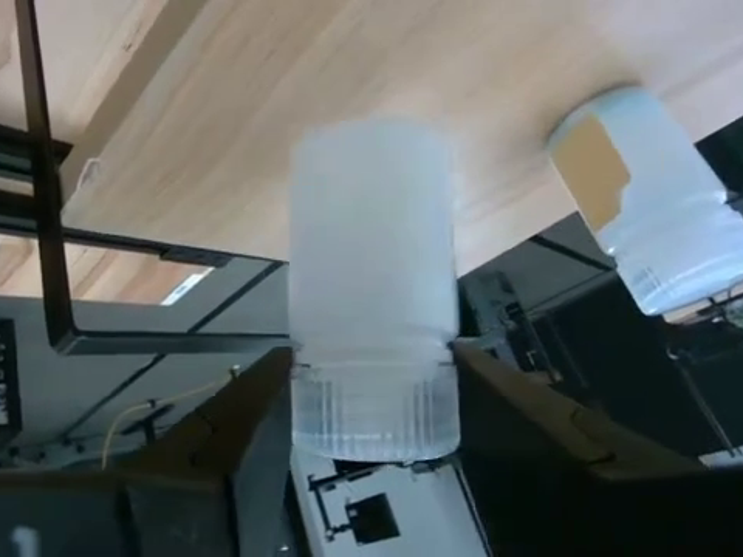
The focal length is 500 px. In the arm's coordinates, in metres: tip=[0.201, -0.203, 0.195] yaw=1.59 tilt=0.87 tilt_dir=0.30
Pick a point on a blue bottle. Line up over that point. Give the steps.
Blue bottle: at (375, 279)
Going straight down, the gripper lands at: (289, 153)
Offset right in the picture ≈ 0.005 m
Offset up in the picture ≈ 0.017 m, after correcting for the viewing angle (in raw pixels, the point is below the landing spot)
Picture right, in the arm's axes = (cos(yaw), sin(yaw)) = (cos(1.59), sin(1.59)) = (-0.019, 1.000)
Picture up, in the arm's axes = (-sin(yaw), cos(yaw)) = (-1.000, -0.019)
Move = offset right × picture right + offset up × picture up = 0.005 × (-0.019, 1.000) + 0.017 × (-1.000, -0.019) = (-0.017, 0.005) m
New position = tip + move = (0.201, -0.203) + (-0.017, 0.005) = (0.184, -0.198) m
Length of the move = √((-0.017)² + 0.005²) = 0.018 m
Already lined up (within 0.02 m)? 0.018 < 0.02, so yes
